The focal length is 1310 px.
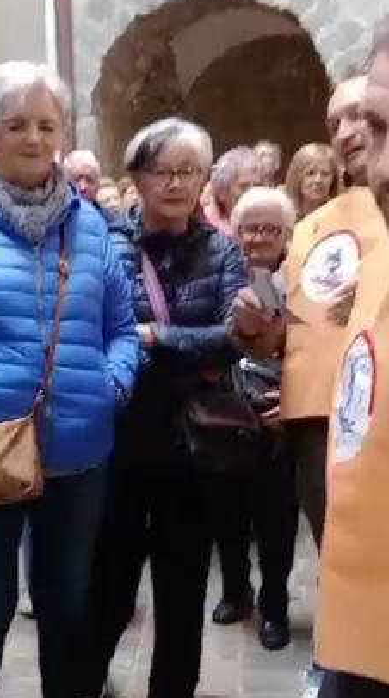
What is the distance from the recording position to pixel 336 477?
182 cm

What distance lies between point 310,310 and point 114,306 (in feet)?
1.59

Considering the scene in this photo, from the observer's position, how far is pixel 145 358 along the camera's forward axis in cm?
341

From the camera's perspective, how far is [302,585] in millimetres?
5116

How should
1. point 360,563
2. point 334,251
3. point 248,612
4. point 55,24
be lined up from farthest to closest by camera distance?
point 55,24
point 248,612
point 334,251
point 360,563

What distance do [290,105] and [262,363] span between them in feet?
39.0

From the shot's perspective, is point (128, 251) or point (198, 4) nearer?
point (128, 251)

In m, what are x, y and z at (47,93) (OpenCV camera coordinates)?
(-0.33, -0.56, 2.92)

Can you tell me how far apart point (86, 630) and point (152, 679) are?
14.5 inches

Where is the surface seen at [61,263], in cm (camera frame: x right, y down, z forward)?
(-31, -19, 300)

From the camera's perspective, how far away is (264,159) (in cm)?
563

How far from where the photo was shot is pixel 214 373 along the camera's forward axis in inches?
137

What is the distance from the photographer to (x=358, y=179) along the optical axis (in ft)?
9.77

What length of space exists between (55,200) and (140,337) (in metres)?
0.51

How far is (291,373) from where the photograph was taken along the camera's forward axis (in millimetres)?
3235

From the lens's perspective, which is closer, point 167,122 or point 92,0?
point 167,122

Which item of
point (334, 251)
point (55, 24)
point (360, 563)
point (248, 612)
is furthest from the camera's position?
point (55, 24)

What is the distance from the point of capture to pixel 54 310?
2.98 metres

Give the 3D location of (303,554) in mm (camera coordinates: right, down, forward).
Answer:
(473, 891, 5645)

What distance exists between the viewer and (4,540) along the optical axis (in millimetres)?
3001

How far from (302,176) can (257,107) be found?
10.6m

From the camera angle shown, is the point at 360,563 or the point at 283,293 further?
the point at 283,293

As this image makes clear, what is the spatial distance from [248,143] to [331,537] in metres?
13.5
